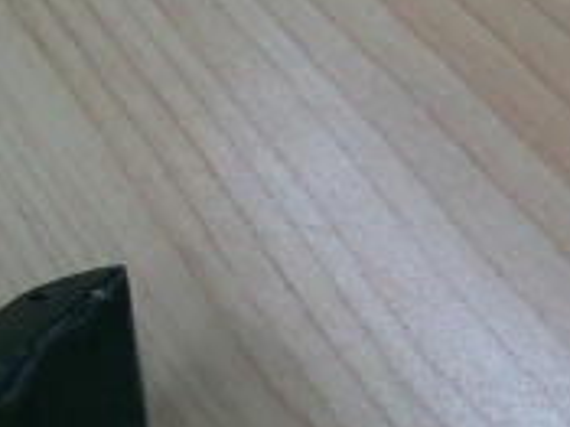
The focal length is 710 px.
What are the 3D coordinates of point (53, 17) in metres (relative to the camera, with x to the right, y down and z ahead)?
(-0.041, -0.036, 0.144)

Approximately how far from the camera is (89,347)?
77 millimetres

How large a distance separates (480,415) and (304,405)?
0.080ft

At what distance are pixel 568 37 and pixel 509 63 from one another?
12mm

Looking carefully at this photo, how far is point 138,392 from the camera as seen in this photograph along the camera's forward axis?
3.39 inches

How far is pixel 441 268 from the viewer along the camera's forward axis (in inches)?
4.11

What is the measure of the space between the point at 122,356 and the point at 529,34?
88 millimetres

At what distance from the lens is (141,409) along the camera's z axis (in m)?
0.098

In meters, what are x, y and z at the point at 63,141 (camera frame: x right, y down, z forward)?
(-0.036, -0.012, 0.129)

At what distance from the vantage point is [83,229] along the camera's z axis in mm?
119

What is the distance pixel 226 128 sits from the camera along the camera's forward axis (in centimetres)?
12.4

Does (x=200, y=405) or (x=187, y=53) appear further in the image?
(x=187, y=53)

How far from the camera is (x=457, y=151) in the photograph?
4.49 inches

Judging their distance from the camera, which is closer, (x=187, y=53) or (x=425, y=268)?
(x=425, y=268)

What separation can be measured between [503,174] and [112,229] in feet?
0.205

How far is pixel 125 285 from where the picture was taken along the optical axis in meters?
0.084

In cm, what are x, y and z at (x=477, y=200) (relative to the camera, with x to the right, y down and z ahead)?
(3.0, -0.2, 10.9)

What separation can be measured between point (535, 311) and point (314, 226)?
3.6 centimetres

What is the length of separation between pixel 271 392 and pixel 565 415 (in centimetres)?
4.1

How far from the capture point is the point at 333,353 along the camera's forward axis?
0.332 feet
